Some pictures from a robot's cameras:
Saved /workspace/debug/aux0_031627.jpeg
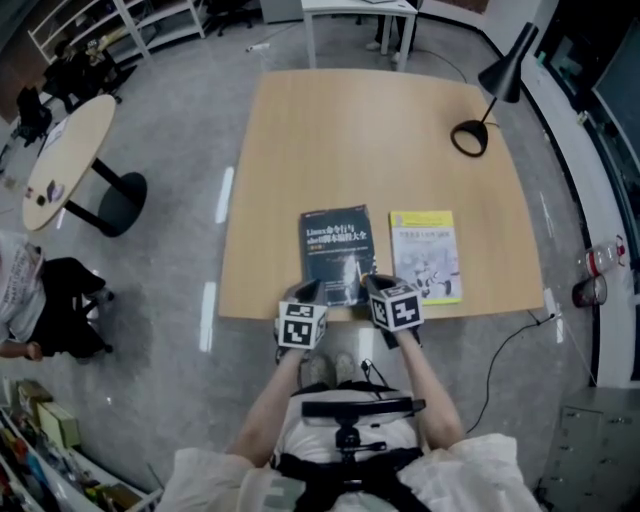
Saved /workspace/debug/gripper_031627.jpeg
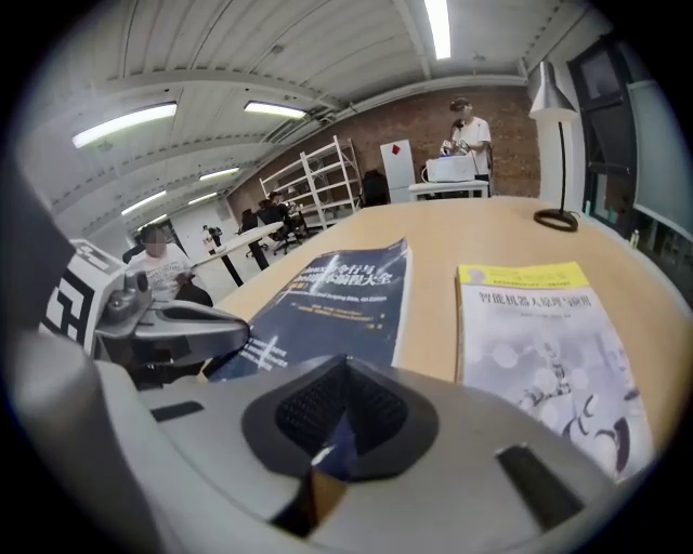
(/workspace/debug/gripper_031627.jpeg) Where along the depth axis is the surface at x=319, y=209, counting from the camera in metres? It's 3.87 m away.
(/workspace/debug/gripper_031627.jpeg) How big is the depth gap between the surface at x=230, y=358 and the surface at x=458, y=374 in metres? It's 0.04 m deeper.
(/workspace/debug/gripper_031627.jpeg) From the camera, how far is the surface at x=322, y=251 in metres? That's 0.46 m.
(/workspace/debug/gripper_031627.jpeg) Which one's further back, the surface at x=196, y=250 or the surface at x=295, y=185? The surface at x=196, y=250 is the more distant one.
